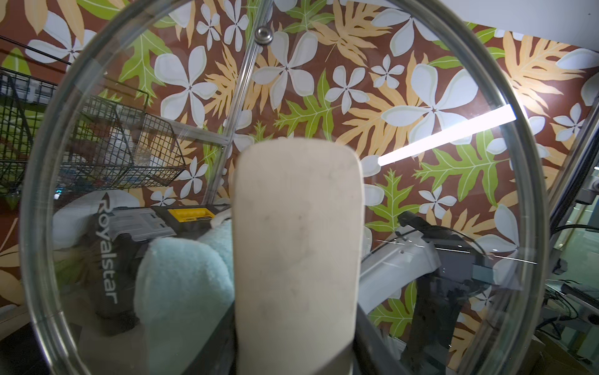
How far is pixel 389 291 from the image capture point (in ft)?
1.043

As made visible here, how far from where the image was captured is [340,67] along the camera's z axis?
0.713 m

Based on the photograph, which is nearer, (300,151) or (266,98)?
(300,151)

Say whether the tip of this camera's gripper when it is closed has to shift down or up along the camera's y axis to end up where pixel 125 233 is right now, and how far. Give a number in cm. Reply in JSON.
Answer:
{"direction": "down", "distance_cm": 4.1}

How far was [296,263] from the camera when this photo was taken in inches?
2.47

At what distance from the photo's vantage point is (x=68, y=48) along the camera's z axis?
35.1cm

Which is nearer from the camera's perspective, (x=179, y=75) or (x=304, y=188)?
(x=304, y=188)

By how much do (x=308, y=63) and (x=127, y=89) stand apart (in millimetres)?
541

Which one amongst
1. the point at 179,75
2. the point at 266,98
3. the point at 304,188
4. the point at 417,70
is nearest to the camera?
the point at 304,188

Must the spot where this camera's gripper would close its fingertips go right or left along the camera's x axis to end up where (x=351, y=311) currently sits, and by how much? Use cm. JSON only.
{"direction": "right", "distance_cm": 1.7}

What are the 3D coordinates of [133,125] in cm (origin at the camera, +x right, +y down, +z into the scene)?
(-37.9, -12.6, 48.3)

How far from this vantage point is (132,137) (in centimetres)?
48.7

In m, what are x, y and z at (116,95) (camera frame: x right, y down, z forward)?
(-0.380, -0.174, 0.439)

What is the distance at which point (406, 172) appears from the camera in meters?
0.675

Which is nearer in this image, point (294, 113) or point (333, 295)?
point (333, 295)

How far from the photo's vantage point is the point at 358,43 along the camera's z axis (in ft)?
2.269

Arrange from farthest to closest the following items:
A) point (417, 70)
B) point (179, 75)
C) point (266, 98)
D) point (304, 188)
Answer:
1. point (266, 98)
2. point (417, 70)
3. point (179, 75)
4. point (304, 188)

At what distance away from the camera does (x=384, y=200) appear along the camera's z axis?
2.291 ft

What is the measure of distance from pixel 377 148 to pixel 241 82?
54.8cm

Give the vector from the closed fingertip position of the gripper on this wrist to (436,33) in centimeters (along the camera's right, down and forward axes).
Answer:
(8.1, -13.3, 2.7)

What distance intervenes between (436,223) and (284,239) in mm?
753

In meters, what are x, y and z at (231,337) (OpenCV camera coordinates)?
(-0.023, 0.050, 0.074)

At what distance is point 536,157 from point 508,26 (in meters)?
0.780

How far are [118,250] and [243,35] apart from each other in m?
0.711

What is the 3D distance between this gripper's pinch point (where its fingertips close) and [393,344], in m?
0.803

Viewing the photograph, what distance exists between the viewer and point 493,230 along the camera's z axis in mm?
621

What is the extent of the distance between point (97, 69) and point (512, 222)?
900mm
